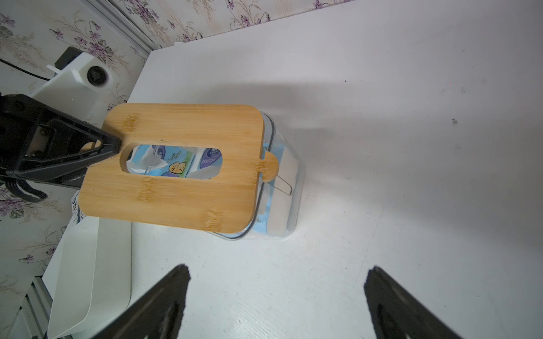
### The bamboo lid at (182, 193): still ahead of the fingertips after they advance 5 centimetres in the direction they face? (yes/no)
Yes

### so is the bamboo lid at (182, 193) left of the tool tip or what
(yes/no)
Yes

